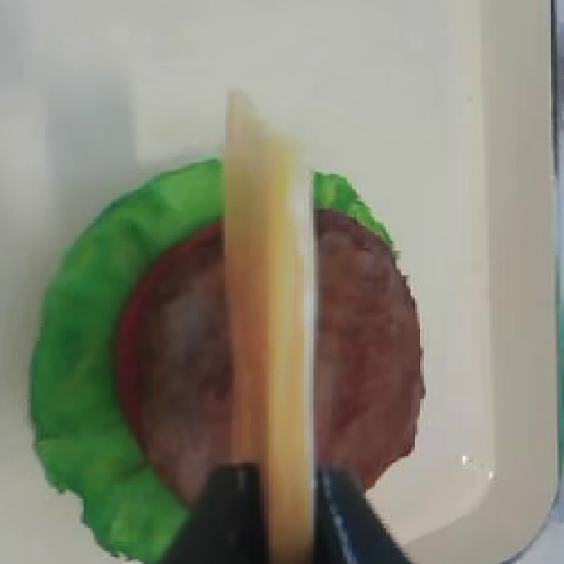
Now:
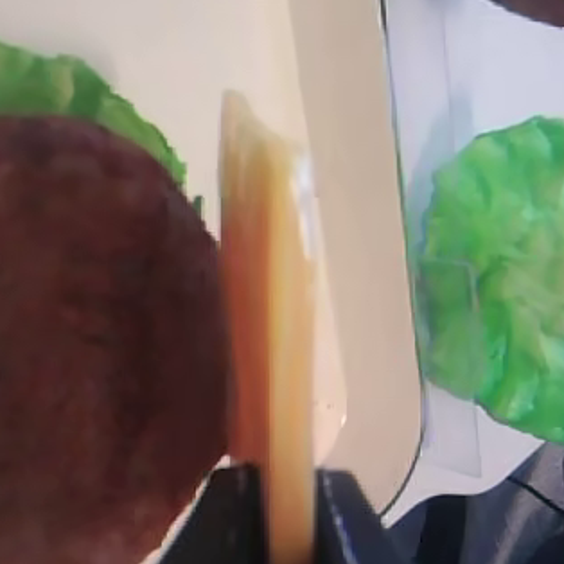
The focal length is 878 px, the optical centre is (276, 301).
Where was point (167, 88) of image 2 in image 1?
[388, 202]
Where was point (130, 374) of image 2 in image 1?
[348, 382]
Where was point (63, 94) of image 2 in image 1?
[327, 198]
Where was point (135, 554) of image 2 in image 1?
hidden
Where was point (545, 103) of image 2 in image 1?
out of view
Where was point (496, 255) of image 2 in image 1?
out of view
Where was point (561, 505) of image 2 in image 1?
out of view
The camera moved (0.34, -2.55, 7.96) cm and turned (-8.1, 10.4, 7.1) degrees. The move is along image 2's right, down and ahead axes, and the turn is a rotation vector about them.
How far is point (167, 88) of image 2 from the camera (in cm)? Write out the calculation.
In image 1: (388, 202)
Lens distortion: small
Without the rotation = (388, 202) rotated by (8.1, -10.4, -7.1) degrees = (208, 71)
Disparity in x = 208 − 167 = 41 px
Pixels from centre = 208 − 276 = -68 px
Depth = (focal length × move right − pixels from centre × move ahead) / disparity = (878 × 0.34 − (-68) × 7.96) / 41 = (298.52 − (-541.28)) / 41 = 839.8 / 41 = 20.5 cm
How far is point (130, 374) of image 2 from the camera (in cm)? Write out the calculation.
In image 1: (348, 382)
Lens distortion: small
Without the rotation = (348, 382) rotated by (8.1, -10.4, -7.1) degrees = (190, 258)
Disparity in y = 258 − 374 = -116 px
Pixels from centre = 258 − 301 = -43 px
Depth = (focal length × move down − pixels from centre × move ahead) / disparity = (878 × (-2.55) − (-43) × 7.96) / (-116) = (-2238.9 − (-342.28)) / (-116) = -1896.62 / (-116) = 16.4 cm
